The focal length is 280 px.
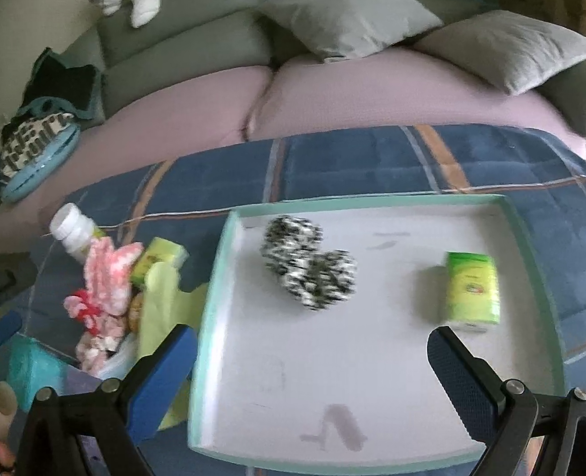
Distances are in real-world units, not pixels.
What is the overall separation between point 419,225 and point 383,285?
79mm

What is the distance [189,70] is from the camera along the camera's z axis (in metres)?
0.814

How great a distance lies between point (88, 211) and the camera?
0.427 meters

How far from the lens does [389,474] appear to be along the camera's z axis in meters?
0.137

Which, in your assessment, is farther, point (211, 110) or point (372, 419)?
point (211, 110)

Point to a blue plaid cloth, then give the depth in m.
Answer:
(350,167), 0.335 m

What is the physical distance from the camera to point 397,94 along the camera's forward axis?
450 millimetres

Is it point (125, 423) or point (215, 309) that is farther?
point (215, 309)

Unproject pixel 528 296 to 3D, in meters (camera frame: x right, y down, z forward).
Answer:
(0.213, 0.052, 0.181)

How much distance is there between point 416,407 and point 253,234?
0.754 ft

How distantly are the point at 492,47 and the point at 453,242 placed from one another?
52.0cm

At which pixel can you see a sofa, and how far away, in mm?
(215, 108), 586 mm

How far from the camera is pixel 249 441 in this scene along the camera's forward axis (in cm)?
17.4

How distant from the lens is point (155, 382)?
0.072 metres

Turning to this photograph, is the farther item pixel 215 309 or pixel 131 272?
pixel 131 272

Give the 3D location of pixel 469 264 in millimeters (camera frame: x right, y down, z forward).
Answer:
(148, 21, 198)

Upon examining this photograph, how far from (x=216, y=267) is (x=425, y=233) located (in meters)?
0.204

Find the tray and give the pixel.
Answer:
[530, 243]

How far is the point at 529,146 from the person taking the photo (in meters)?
0.290

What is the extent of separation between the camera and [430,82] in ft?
1.510
